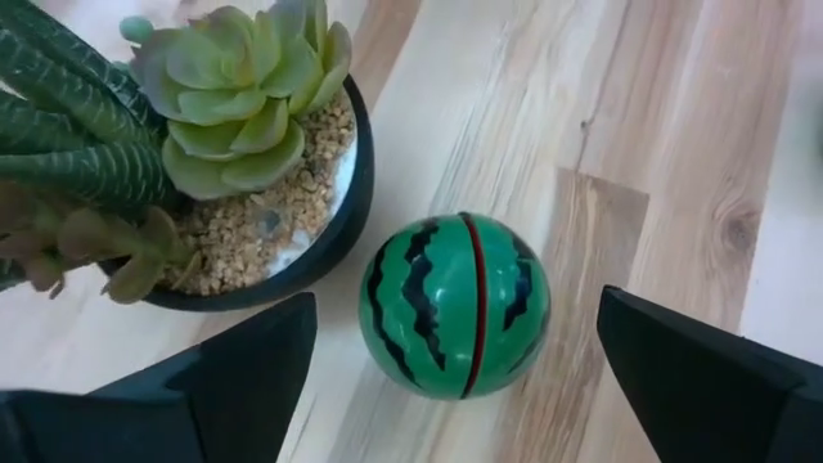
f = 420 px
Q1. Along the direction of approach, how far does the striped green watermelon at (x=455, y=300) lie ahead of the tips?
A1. About 0.6 cm, forward only.

